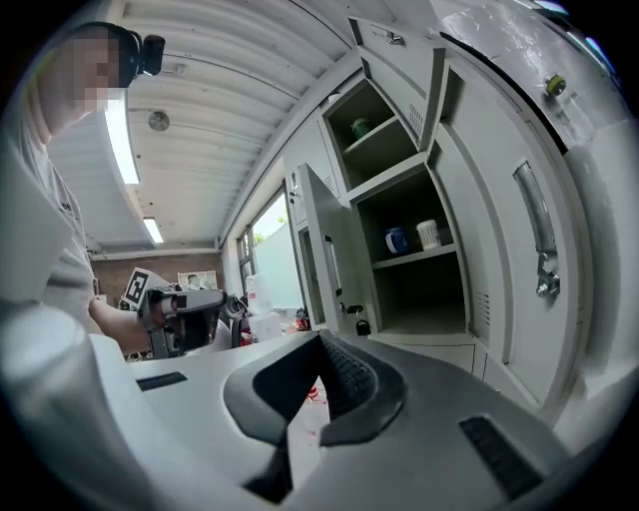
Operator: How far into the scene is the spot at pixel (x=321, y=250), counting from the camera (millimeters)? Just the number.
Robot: 237
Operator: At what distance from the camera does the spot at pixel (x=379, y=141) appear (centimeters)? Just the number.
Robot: 46.7
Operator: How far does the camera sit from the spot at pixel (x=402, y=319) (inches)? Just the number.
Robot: 18.0
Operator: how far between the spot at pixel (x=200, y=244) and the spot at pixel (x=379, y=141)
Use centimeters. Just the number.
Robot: 492.1
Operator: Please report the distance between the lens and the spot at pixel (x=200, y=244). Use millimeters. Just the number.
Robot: 3696
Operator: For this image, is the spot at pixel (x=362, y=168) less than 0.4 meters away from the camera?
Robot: no
